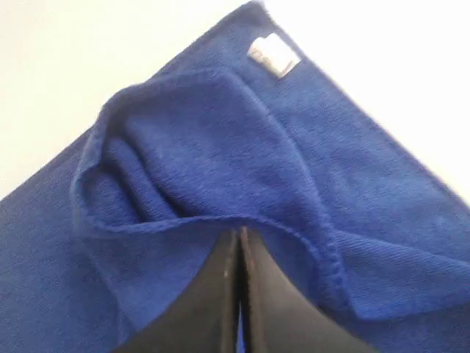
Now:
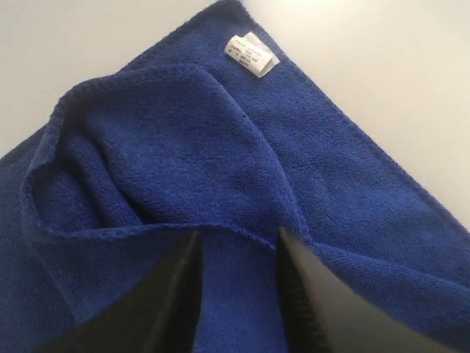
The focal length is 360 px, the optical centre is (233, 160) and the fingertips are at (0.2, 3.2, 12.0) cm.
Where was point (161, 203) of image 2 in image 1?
[194, 198]
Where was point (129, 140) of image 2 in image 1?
[164, 141]
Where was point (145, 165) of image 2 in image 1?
[178, 164]
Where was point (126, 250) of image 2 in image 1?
[166, 241]
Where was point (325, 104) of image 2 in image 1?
[343, 99]
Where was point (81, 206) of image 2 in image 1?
[123, 203]
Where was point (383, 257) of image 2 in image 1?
[398, 241]
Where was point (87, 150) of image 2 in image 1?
[127, 152]
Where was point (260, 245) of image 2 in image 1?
[285, 234]
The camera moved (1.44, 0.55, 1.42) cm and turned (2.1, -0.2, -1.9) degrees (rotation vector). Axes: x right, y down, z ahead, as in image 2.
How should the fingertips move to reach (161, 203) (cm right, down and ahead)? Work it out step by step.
Same point in image 1: (194, 198)
Lens distortion: small
Corrected for the turn = (194, 198) rotated by (-2.1, 0.2, 1.9) degrees = (194, 210)
Shift in x = 194 - 161 = 33 px
Pixels from centre = 194 - 233 = -39 px
Depth = (focal length × move right - pixels from centre × move ahead) / shift = (360 × 1.44 - (-39) × 1.42) / 33 = (518.4 - (-55.38)) / 33 = 573.78 / 33 = 17.4 cm
Right of the camera = (x - centre x) × depth / focal length = (161 - 233) × 17.4 / 360 = -3.5 cm
Down from the camera = (y - centre y) × depth / focal length = (203 - 160) × 17.4 / 360 = 2.1 cm
Offset = (right, down, depth) - fingertips = (-3.5, 2.1, 17.4) - (0.2, 3.2, 12.0) = (-3.7, -1.1, 5.4) cm
Would the fingertips close on that exact spot? no
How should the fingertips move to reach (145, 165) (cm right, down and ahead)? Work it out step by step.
Same point in image 1: (178, 164)
Lens distortion: small
Corrected for the turn = (178, 164) rotated by (-2.1, 0.2, 1.9) degrees = (179, 175)
Shift in x = 179 - 145 = 34 px
Pixels from centre = 179 - 233 = -54 px
Depth = (focal length × move right - pixels from centre × move ahead) / shift = (360 × 1.44 - (-54) × 1.42) / 34 = (518.4 - (-76.68)) / 34 = 595.08 / 34 = 17.5 cm
Right of the camera = (x - centre x) × depth / focal length = (145 - 233) × 17.5 / 360 = -4.3 cm
Down from the camera = (y - centre y) × depth / focal length = (165 - 160) × 17.5 / 360 = 0.2 cm
Offset = (right, down, depth) - fingertips = (-4.3, 0.2, 17.5) - (0.2, 3.2, 12.0) = (-4.5, -3.0, 5.5) cm
Would the fingertips close on that exact spot? no
